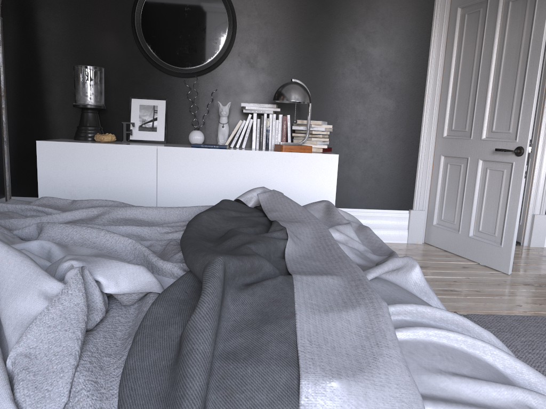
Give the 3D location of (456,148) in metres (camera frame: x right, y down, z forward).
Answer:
(1.68, -0.60, 4.34)

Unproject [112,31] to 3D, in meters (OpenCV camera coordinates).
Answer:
(-1.42, -1.62, 4.18)

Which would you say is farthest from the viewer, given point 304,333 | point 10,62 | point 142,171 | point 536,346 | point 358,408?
point 10,62

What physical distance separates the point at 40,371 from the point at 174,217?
1.23 m

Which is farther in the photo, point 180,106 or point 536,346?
point 180,106

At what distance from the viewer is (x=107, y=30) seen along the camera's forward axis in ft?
13.7

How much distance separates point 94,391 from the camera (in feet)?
2.60

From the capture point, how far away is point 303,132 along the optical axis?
4207 mm

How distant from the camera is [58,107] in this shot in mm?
4264

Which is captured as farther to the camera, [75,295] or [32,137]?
[32,137]

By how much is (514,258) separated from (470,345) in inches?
150

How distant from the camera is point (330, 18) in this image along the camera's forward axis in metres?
4.32

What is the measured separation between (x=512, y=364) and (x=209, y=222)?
3.46 feet

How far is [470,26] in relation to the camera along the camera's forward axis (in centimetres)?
418

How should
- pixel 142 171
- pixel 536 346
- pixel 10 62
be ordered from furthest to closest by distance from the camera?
pixel 10 62 > pixel 142 171 > pixel 536 346

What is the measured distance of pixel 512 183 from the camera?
3.76 meters

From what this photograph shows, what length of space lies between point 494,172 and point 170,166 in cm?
268

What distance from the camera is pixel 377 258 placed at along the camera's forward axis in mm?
1777

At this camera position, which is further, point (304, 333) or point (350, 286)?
point (350, 286)

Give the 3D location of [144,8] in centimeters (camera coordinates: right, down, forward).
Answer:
(-113, -180, 414)

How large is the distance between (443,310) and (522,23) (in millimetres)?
3433

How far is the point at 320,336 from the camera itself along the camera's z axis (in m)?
0.89

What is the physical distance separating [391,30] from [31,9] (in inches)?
126
